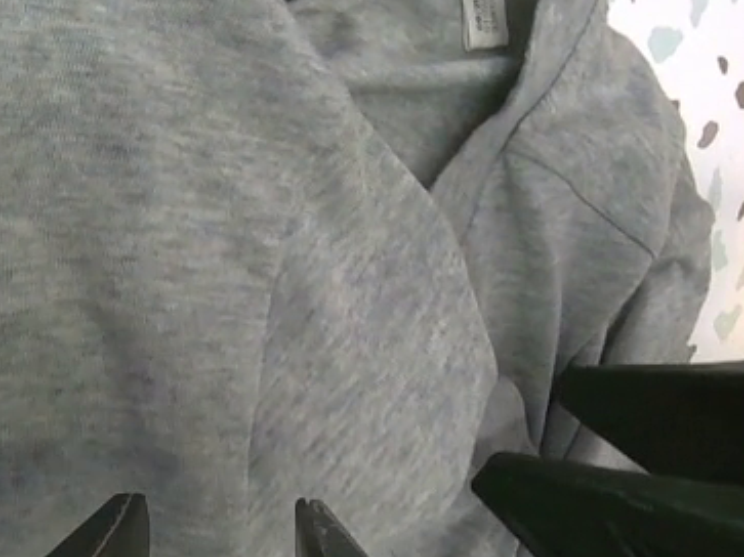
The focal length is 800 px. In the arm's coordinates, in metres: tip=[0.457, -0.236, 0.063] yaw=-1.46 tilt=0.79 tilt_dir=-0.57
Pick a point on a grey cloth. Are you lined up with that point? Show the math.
Grey cloth: pixel (230, 250)
Spot straight below the gripper: (156, 467)
Error right in the image ≈ 0.019 m
Error up in the image ≈ 0.044 m
Image right, in the arm's axes = (cos(yaw), sin(yaw)) = (cos(-1.46), sin(-1.46)) = (0.111, -0.994)
Image up, in the arm's axes = (-sin(yaw), cos(yaw)) = (0.994, 0.111)
Move = error right × image right + error up × image up = 0.019 × (0.111, -0.994) + 0.044 × (0.994, 0.111) = (0.046, -0.014) m
New position = tip + move = (0.457, -0.236) + (0.046, -0.014) = (0.503, -0.250) m
Distance to move = √(0.046² + (-0.014)²) = 0.048 m
Lined up (within 0.02 m)? 0.048 ≥ 0.02, so no
